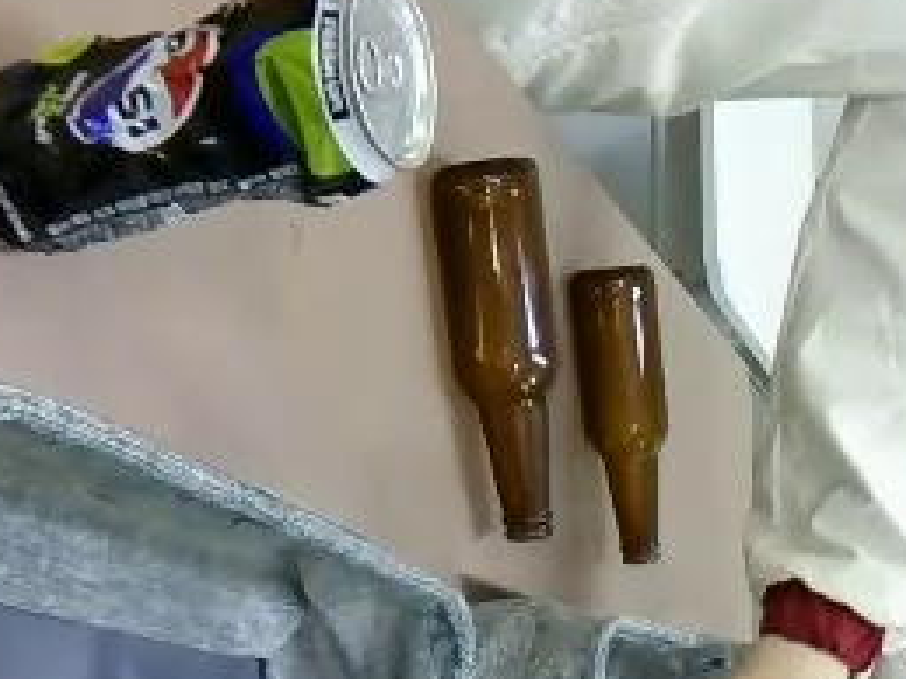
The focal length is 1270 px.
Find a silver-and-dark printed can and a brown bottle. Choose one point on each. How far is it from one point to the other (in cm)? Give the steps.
Silver-and-dark printed can: pixel (295, 92), depth ≈ 29.9 cm
Brown bottle: pixel (487, 225), depth ≈ 60.6 cm
Offset across the image ≈ 3.9 cm
Depth offset = 60.6 - 29.9 = 30.7 cm
Straight-line distance = √(offset across the image² + depth offset²) = √(3.9² + 30.7²) = 30.9 cm
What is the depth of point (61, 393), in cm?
37.3
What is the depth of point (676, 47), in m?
0.733
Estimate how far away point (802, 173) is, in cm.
169.6
